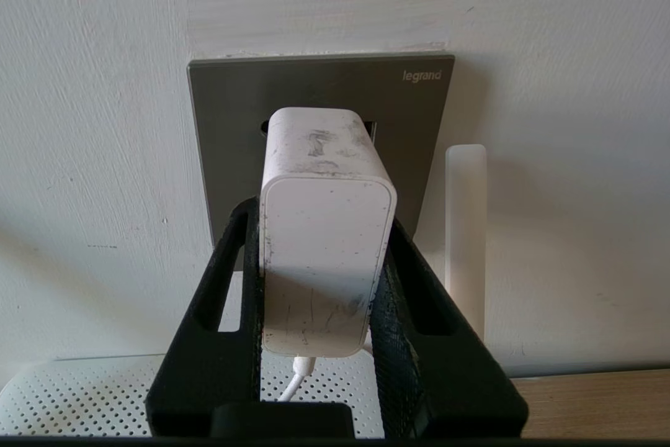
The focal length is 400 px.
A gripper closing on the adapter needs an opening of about 1.2 inches.
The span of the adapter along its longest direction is 2.9 inches.
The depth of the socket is 5.7 inches.
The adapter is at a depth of 3.8 inches.
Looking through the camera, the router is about 8.4 inches away.
